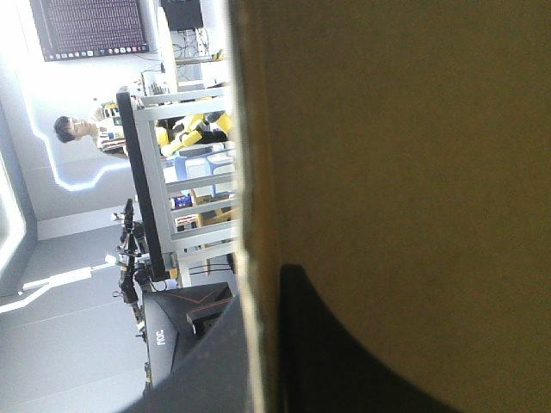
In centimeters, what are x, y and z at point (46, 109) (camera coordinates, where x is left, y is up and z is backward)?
(233.4, 78.6, -445.8)

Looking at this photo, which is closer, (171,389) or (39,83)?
(171,389)

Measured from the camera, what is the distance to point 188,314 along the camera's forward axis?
4.811 ft

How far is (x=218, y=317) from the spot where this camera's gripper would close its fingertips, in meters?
1.449

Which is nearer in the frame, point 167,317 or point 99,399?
point 167,317

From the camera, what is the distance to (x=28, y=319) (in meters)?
3.409

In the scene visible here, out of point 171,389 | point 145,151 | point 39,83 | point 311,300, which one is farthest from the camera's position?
point 39,83

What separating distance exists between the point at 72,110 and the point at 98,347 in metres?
2.552

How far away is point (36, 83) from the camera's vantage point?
4386 mm

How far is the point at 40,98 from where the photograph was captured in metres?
4.419

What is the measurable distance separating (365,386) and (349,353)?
0.011 metres

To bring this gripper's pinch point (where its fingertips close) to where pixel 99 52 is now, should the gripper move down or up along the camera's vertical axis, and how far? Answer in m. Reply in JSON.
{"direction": "up", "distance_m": 1.425}

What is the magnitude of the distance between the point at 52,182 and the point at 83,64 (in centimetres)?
132.6

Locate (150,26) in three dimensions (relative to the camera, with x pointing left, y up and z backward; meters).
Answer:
(1.313, 1.718, -4.622)

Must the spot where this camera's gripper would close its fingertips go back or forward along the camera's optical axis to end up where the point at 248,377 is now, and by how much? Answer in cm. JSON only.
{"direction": "back", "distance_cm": 5.1}

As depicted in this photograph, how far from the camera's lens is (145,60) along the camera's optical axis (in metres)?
4.681

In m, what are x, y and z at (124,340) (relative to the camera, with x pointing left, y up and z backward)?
(1.097, -1.155, -3.190)

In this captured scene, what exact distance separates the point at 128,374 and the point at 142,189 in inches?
83.35

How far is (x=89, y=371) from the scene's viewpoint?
116.54 inches

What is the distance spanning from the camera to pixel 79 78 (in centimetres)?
449.6

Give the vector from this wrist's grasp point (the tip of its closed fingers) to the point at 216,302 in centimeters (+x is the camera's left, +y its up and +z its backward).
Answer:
(20.2, -39.1, -141.5)

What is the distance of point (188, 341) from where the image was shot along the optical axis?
4.695 ft

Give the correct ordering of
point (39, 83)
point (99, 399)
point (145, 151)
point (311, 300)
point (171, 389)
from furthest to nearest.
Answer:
point (39, 83) → point (99, 399) → point (145, 151) → point (311, 300) → point (171, 389)

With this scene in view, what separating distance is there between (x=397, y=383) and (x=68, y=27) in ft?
16.605

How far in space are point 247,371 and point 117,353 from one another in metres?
3.422

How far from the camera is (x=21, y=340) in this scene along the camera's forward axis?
3.225 meters

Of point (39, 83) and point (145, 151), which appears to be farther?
point (39, 83)
